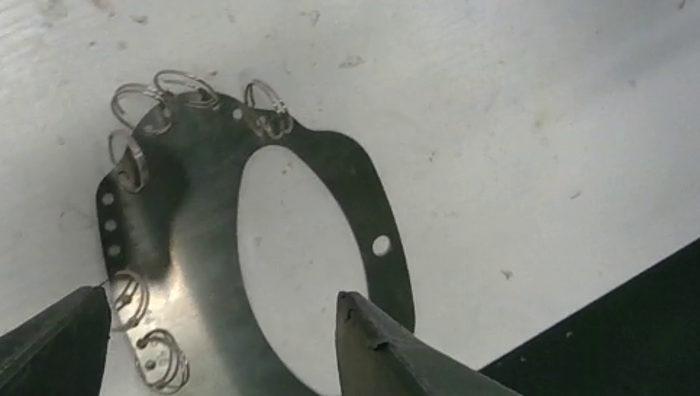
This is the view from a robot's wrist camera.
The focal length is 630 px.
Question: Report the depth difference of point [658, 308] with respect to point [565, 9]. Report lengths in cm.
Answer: Around 5.4 cm, I think.

